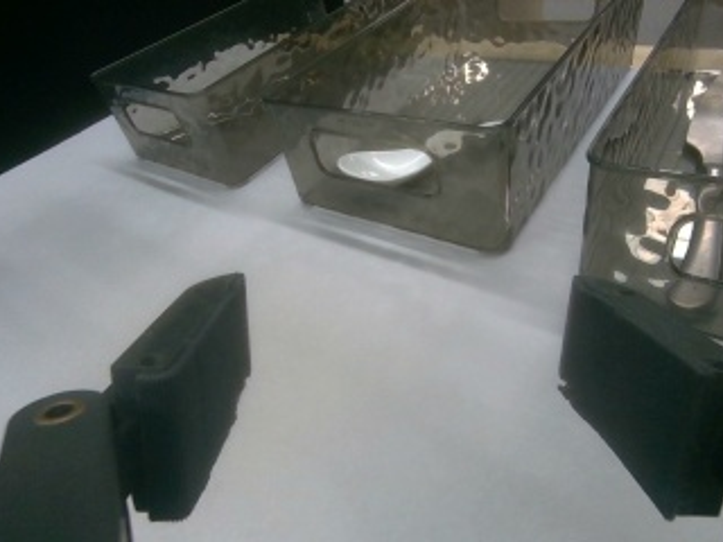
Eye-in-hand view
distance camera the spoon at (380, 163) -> Maybe 270 mm.
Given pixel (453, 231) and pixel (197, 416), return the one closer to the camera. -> Pixel (197, 416) is closer.
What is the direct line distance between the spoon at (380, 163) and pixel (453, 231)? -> Around 54 mm.
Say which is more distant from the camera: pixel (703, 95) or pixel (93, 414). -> Looks like pixel (703, 95).
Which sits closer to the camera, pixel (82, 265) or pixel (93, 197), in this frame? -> Pixel (82, 265).
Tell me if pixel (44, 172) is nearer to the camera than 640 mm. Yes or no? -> yes
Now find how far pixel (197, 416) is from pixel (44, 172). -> That's roughly 492 mm.
